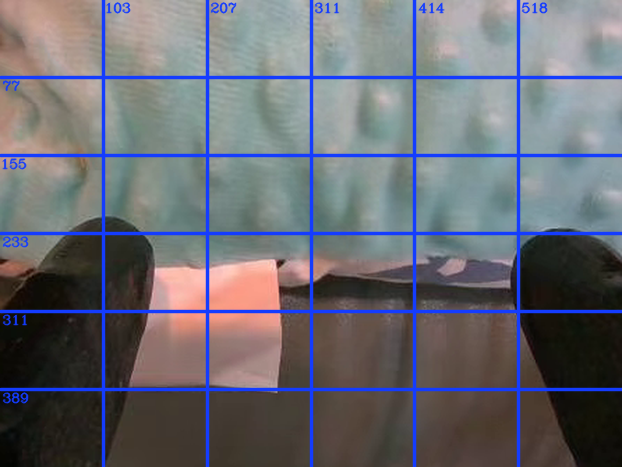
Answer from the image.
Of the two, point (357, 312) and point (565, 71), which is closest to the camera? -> point (565, 71)
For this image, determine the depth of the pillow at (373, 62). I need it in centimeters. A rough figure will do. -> 12
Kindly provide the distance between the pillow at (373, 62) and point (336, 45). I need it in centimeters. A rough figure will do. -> 1
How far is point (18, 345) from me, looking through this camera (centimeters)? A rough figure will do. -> 6
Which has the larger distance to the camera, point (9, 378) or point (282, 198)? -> point (282, 198)
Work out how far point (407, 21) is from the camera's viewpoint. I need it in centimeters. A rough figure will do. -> 12
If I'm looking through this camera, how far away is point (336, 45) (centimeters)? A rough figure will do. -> 12
